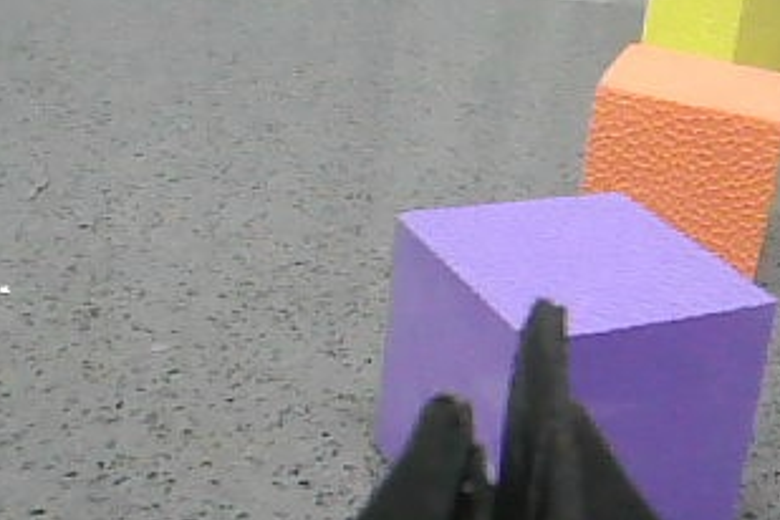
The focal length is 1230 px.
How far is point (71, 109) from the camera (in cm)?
47.8
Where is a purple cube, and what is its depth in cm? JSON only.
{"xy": [670, 324], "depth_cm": 23.8}
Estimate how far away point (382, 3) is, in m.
0.702
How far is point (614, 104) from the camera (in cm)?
38.1
